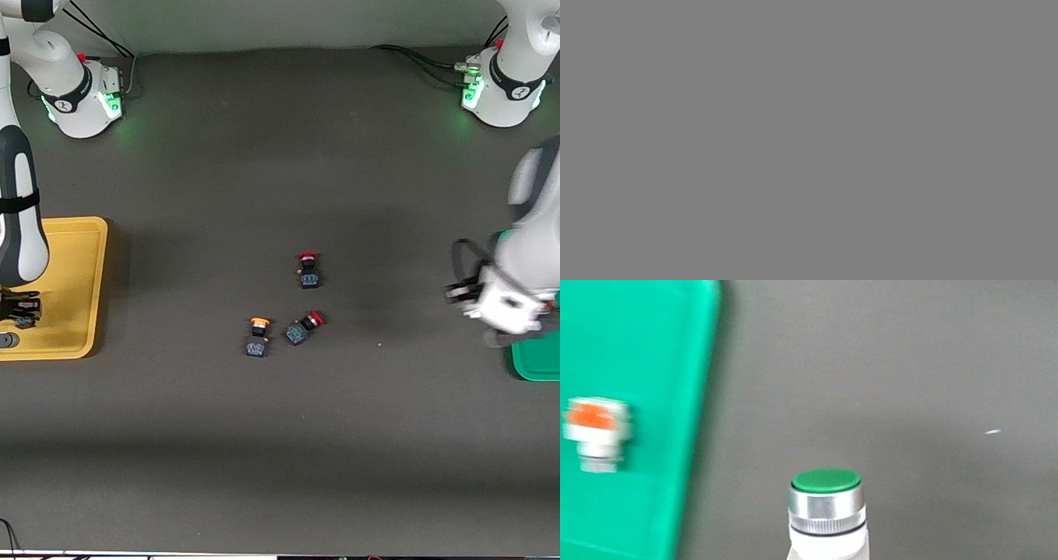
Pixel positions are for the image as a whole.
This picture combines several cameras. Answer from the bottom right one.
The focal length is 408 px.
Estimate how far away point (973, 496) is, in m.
0.399
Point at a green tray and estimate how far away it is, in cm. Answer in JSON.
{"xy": [602, 384], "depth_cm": 36.1}
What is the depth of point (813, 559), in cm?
14.1
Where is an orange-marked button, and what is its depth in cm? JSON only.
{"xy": [594, 432], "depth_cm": 34.4}
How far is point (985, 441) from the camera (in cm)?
38.1
